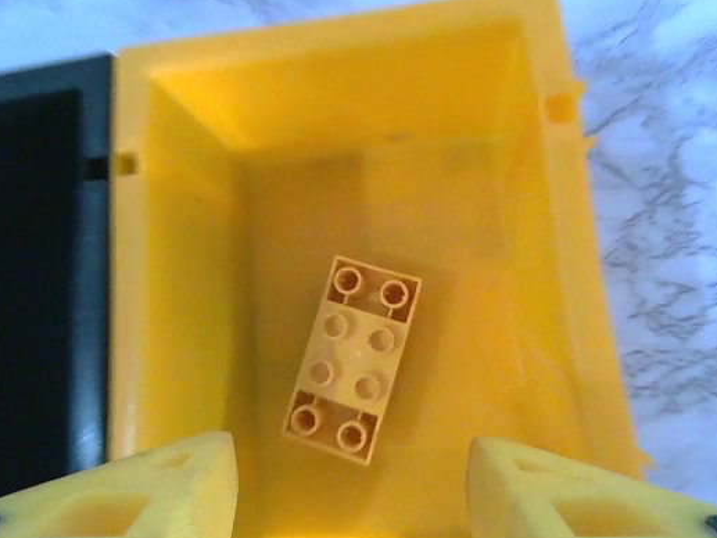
- I need to know which is nearer the camera, the surface at (172, 515) or the surface at (86, 355).
- The surface at (172, 515)
- I wonder if the surface at (140, 369) is further away from the camera than the surface at (382, 157). Answer yes or no.
- No
- How far is the surface at (436, 211) from where the picture was taken?
- About 20.5 centimetres
- the camera and the surface at (93, 46) less than 14 centimetres apart? Answer yes or no.
- No
- what is distance of the surface at (122, 247) to the camera
- About 14.0 centimetres
- Straight-line distance, the surface at (436, 211) to the surface at (86, 355)?
- About 12.7 centimetres
- what is distance between the surface at (93, 46) and the surface at (122, 247)
- About 15.5 centimetres
